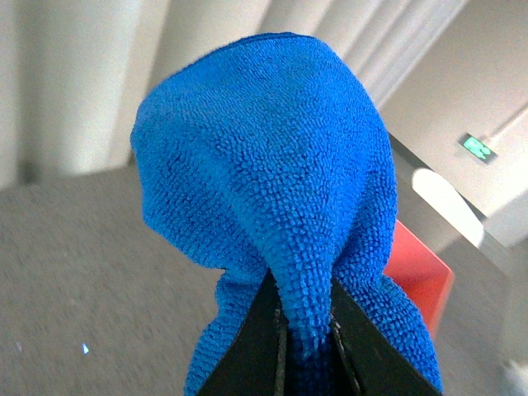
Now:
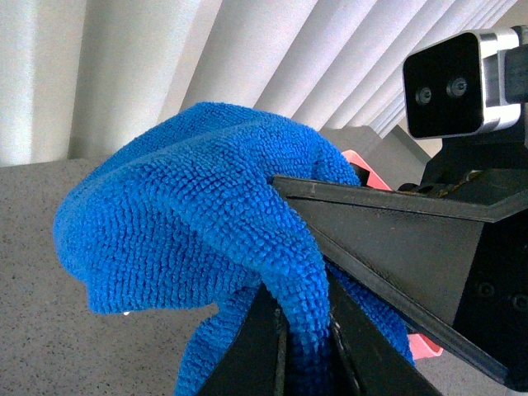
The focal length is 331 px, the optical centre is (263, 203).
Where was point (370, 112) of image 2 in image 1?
hidden
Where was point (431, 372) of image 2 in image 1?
hidden
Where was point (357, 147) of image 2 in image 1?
hidden
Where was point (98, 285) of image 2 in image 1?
moved
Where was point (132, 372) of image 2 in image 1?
out of view
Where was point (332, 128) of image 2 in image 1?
hidden
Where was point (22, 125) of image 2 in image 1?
out of view
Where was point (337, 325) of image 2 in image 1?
on the gripper
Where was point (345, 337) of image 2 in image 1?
on the gripper
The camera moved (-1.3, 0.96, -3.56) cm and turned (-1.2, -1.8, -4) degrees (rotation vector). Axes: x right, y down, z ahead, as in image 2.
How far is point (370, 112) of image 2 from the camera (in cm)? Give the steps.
Same point in image 1: hidden, so can't triangulate
Depth ≈ 102.8 cm
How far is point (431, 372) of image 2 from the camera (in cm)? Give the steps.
Same point in image 1: hidden, so can't triangulate
Depth ≈ 52.3 cm
